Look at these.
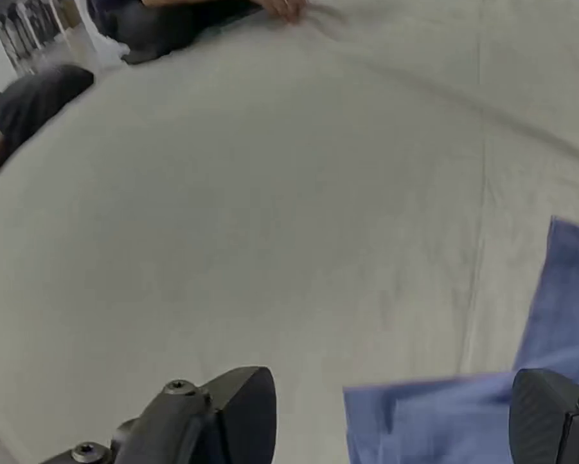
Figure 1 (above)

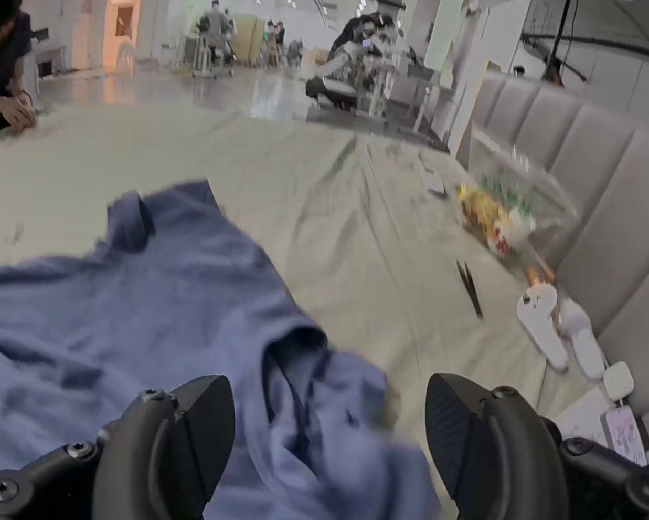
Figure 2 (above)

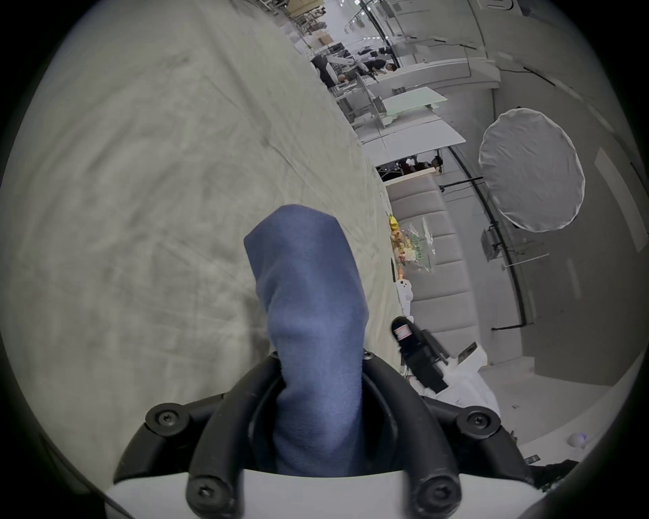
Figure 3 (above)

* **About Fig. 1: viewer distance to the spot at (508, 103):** 32.9cm
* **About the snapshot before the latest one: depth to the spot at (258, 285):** 31.3cm
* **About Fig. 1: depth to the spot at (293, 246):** 29.1cm
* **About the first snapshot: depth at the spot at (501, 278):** 21.8cm
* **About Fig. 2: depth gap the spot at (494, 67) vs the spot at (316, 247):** 34.1cm
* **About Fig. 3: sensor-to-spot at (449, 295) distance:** 78.4cm
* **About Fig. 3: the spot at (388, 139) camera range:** 278.7cm
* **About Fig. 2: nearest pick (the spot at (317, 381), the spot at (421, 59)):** the spot at (317, 381)
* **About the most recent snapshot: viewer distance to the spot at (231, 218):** 14.4cm
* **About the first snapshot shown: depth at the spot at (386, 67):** 43.6cm
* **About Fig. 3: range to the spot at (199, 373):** 9.4cm
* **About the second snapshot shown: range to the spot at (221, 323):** 27.3cm
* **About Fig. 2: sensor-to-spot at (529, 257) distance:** 42.2cm
